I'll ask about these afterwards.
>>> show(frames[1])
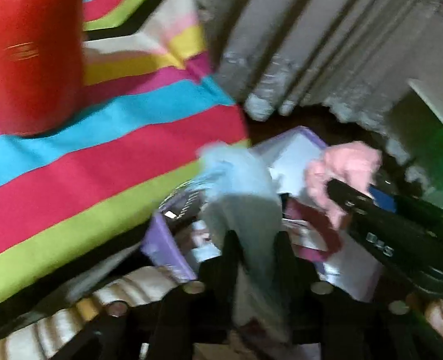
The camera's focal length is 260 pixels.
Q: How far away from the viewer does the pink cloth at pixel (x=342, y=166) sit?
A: 19.3 cm
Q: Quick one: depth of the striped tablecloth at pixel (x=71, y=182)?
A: 23.2 cm
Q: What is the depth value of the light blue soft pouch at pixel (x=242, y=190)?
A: 11.3 cm
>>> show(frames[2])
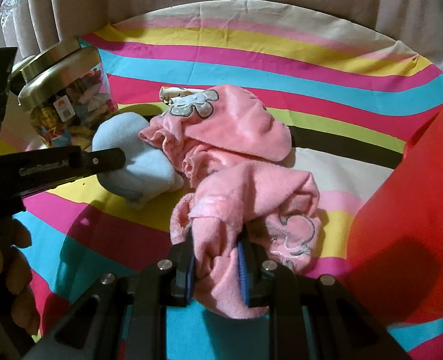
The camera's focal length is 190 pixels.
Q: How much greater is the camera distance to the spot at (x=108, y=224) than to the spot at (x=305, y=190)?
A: 4.4 cm
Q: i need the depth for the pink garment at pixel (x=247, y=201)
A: 11.1 cm
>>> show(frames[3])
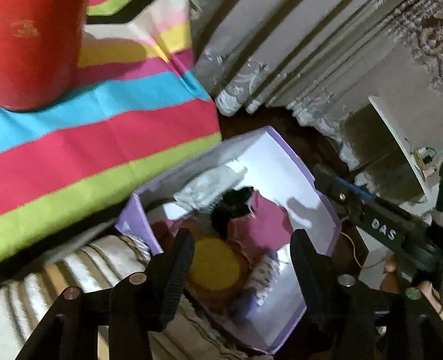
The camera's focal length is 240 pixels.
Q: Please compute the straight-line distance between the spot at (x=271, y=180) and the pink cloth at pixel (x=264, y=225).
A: 13.3 cm
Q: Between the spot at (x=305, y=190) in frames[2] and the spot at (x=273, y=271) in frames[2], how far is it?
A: 7.3 cm
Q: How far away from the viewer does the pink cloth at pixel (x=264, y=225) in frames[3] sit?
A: 36.8 cm
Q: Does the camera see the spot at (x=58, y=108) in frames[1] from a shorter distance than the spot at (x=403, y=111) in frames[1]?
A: yes
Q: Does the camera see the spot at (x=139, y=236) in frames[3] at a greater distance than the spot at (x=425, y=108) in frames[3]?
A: no
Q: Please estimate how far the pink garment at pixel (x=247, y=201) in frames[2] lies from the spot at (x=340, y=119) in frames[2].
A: 25.7 cm
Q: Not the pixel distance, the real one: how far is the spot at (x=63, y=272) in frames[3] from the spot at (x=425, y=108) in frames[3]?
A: 187.6 cm
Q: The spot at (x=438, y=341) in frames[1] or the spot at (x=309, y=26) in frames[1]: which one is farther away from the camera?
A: the spot at (x=309, y=26) in frames[1]
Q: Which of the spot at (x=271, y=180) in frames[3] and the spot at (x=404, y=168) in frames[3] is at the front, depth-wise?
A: the spot at (x=271, y=180) in frames[3]
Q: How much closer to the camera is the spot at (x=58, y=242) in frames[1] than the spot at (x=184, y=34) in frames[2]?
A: 14.9 cm
